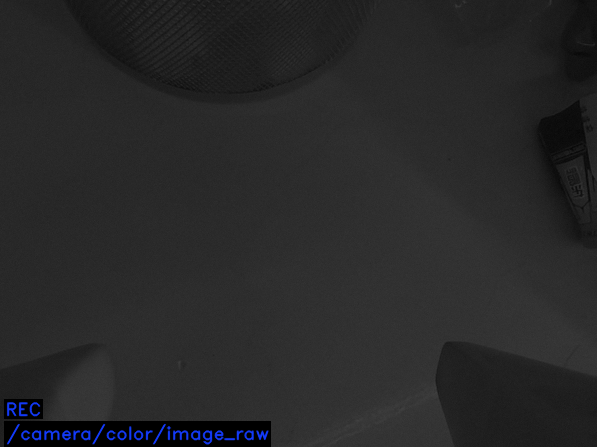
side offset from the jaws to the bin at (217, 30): left by 26 mm
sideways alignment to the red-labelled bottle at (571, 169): right by 186 mm
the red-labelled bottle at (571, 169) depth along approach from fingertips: 169 mm
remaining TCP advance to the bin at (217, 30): 132 mm
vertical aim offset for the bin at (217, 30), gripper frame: up by 68 mm
